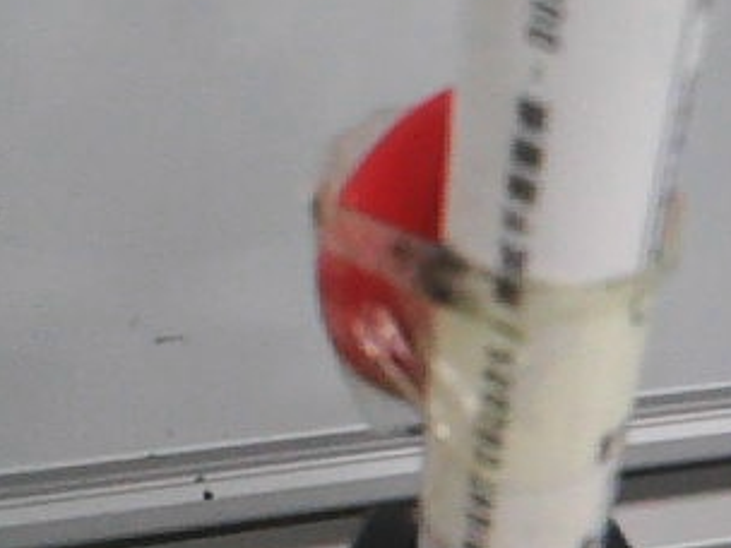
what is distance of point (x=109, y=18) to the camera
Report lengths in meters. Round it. Around 0.15 m.
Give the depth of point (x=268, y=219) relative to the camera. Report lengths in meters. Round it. I'd estimate 0.18 m.
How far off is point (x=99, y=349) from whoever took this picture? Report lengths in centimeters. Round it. 19 cm from the camera.
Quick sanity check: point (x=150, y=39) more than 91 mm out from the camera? Yes.
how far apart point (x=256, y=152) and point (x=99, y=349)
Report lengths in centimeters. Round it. roughly 5 cm
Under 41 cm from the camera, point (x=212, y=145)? Yes.
